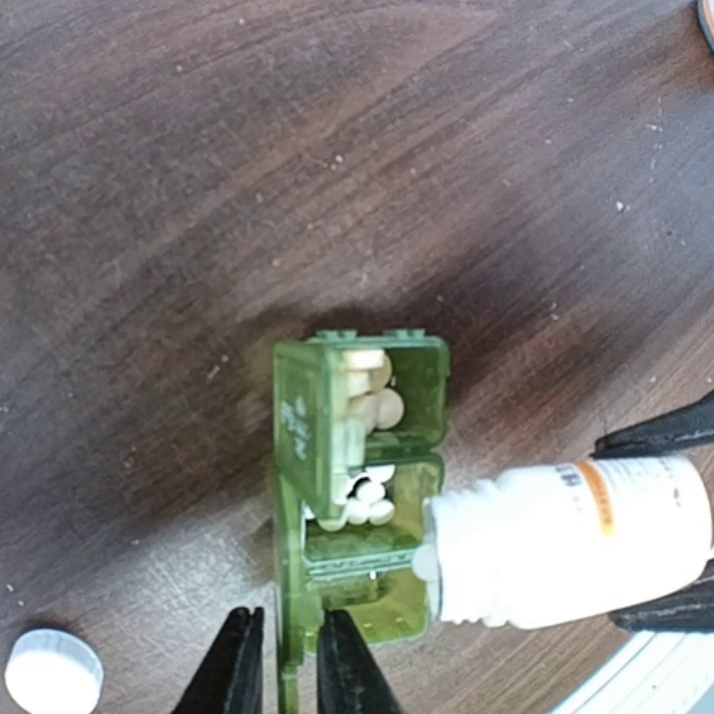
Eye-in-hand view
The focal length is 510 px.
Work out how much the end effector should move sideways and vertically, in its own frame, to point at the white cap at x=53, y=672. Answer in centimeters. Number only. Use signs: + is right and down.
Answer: [-6.9, 4.3]
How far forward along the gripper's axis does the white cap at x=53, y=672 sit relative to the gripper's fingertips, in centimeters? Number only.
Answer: 0.8
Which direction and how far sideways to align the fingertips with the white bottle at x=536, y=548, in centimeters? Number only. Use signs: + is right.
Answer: 4.2
